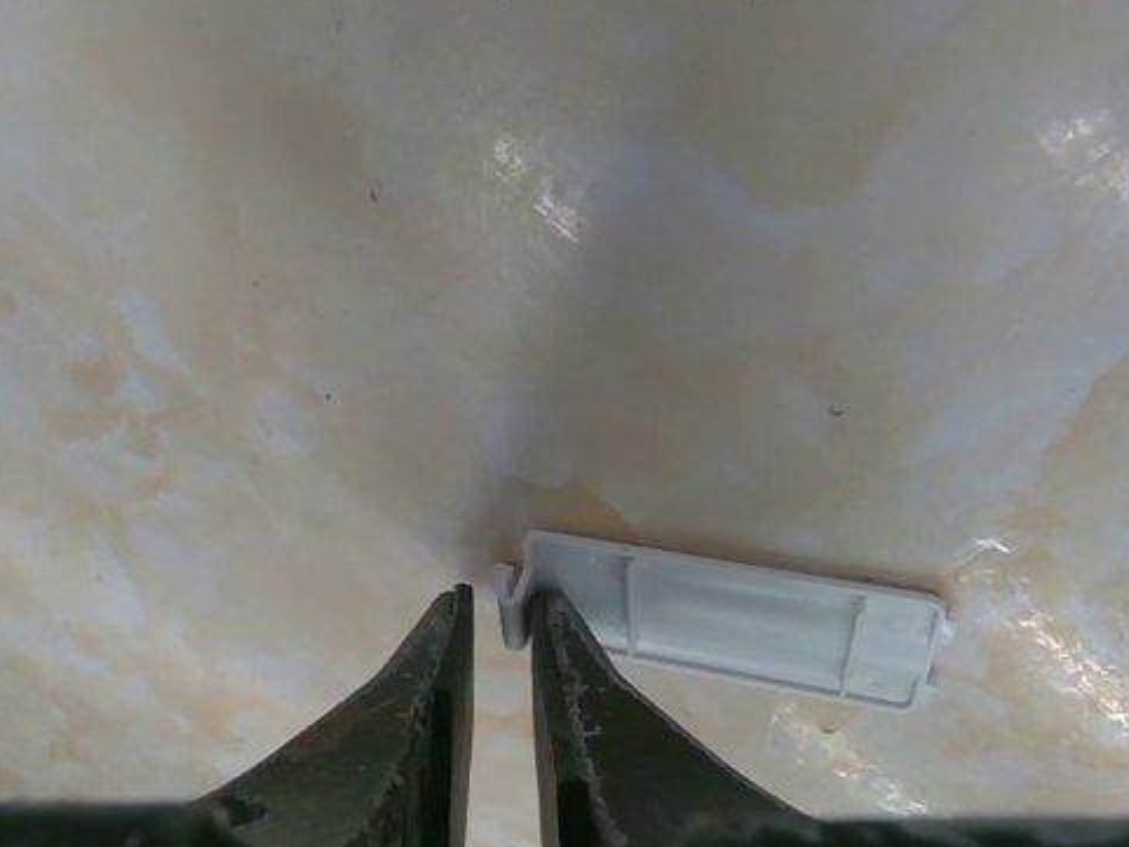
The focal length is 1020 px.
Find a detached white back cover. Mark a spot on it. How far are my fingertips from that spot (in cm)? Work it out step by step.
Where the fingertips would meet: pixel (503, 607), depth ≈ 14.9 cm
Detached white back cover: pixel (738, 622), depth ≈ 14.1 cm
Forward = object depth − fingertip depth = 14.1 − 14.9 = -0.8 cm
Right of the fingertips ≈ 3.3 cm
Down from the fingertips ≈ 0.1 cm
Total distance = √(forward² + right² + down²) = √((-0.8)² + 3.3² + 0.1²) = 3.4 cm
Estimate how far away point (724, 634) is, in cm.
14.3
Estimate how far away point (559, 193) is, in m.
0.106
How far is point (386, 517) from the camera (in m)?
0.150
